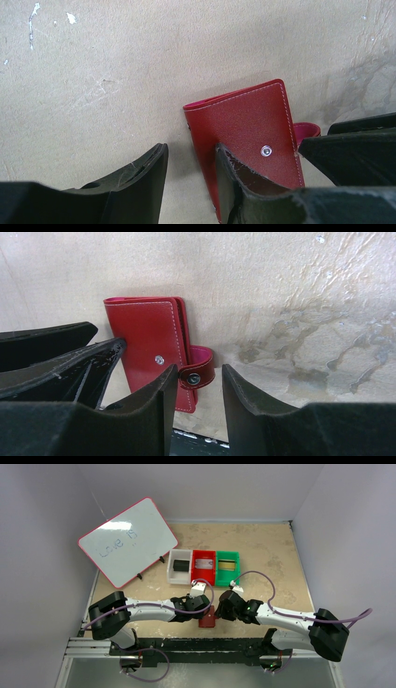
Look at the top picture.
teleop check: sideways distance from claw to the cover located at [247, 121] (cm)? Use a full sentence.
The off-center distance of the cover located at [247, 121] from the gripper centerline is 4.3 cm right.

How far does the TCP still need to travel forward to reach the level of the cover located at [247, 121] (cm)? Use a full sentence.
The along-axis distance from the fingertips to the cover located at [247, 121] works out to 1.6 cm.

